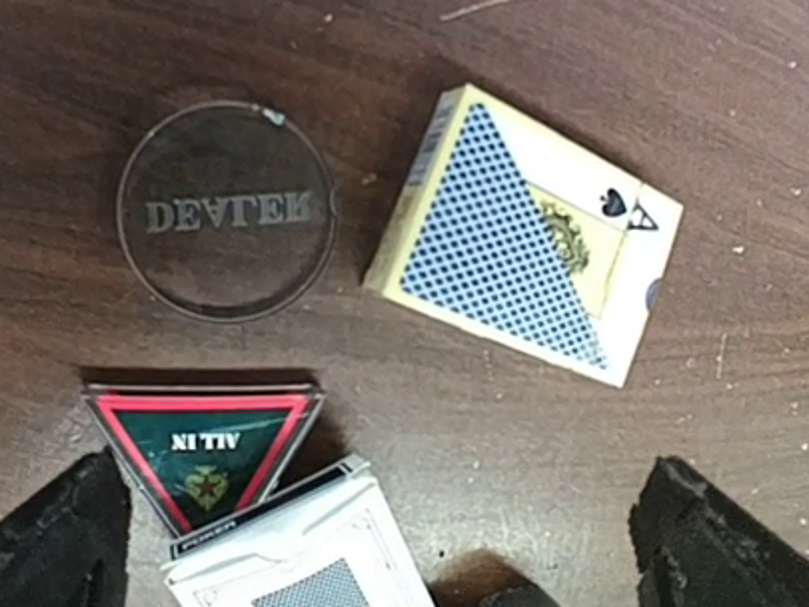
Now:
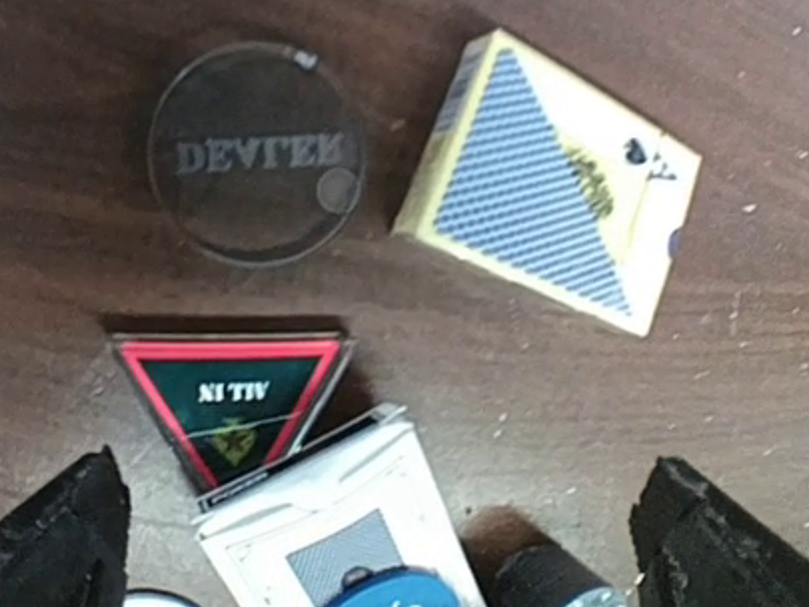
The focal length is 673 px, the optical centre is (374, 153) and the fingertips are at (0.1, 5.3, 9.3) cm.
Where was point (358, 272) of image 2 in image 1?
[329, 325]
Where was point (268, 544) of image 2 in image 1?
[234, 590]
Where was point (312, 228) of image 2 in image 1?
[281, 284]
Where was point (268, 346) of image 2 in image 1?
[238, 398]
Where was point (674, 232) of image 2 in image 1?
[652, 283]
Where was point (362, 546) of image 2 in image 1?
[328, 593]
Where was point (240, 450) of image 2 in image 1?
[213, 496]
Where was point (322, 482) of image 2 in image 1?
[287, 533]
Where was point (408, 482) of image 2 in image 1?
[374, 533]
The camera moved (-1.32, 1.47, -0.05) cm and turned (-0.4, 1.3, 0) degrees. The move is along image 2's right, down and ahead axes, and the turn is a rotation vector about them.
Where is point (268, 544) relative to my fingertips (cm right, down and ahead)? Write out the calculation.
Match in image 1: (234, 590)
Lens distortion: too large to triangulate
Estimated depth ≈ 14.8 cm
Right of the camera ≈ -2.7 cm
Down from the camera ≈ 9.8 cm
Offset = (right, down, depth) − fingertips = (-2.7, 9.8, 14.8) − (0.1, 5.3, 9.3) = (-2.8, 4.5, 5.5) cm
Would closing now pinch that exact spot? no
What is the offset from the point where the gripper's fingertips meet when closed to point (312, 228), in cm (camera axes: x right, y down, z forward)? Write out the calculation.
Match in image 1: (281, 284)
Lens distortion: small
Corrected for the turn = (281, 284) rotated by (0.4, -1.3, 0) degrees = (266, 280)
Disparity in y = 280 − 228 = 52 px
Pixels from centre = 280 − 153 = 127 px
Depth = (focal length × move down − pixels from centre × move ahead) / disparity = (673 × 1.47 − 127 × (-0.05)) / 52 = (989.31 − (-6.35)) / 52 = 995.66 / 52 = 19.1 cm
Right of the camera = (x − centre x) × depth / focal length = (312 − 374) × 19.1 / 673 = -1.8 cm
Down from the camera = (y − centre y) × depth / focal length = (228 − 153) × 19.1 / 673 = 2.1 cm
Offset = (right, down, depth) − fingertips = (-1.8, 2.1, 19.1) − (0.1, 5.3, 9.3) = (-1.9, -3.2, 9.8) cm
Would closing now pinch that exact spot? no
